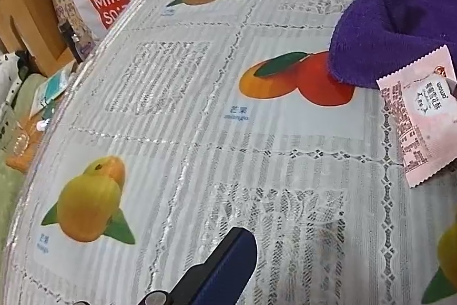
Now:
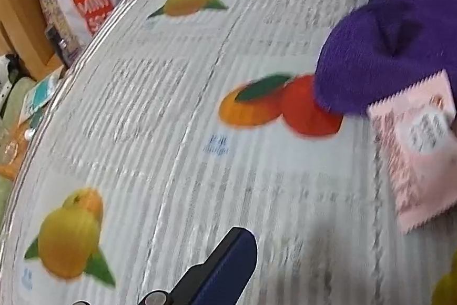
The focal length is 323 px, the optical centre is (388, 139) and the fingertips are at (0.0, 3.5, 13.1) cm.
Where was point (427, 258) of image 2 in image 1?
[433, 211]
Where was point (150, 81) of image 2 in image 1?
[171, 61]
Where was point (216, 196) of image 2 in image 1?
[236, 158]
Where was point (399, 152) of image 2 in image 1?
[406, 116]
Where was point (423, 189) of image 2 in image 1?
[429, 148]
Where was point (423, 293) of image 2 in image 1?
[430, 242]
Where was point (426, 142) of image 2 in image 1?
[431, 106]
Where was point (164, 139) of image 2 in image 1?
[186, 110]
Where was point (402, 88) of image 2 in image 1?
[408, 63]
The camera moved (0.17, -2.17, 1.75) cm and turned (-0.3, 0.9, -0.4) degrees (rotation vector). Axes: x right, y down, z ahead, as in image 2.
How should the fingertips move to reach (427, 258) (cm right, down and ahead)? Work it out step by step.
Match in image 1: (433, 211)
Lens distortion: too large to triangulate
Depth: about 15.7 cm
Right of the camera: about 2.0 cm
Down from the camera: about 6.1 cm
From the fingertips = (right, down, depth) - fingertips = (2.0, 6.1, 15.7) - (0.0, 3.5, 13.1) = (2.0, 2.6, 2.6) cm
If I closed now, would that point be between the fingertips? no
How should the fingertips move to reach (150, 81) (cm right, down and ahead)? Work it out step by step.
Match in image 1: (171, 61)
Lens distortion: too large to triangulate
Depth: about 19.2 cm
Right of the camera: about -17.9 cm
Down from the camera: about -4.4 cm
From the fingertips = (right, down, depth) - fingertips = (-17.9, -4.4, 19.2) - (0.0, 3.5, 13.1) = (-17.9, -7.9, 6.1) cm
If I closed now, would that point be between the fingertips? no
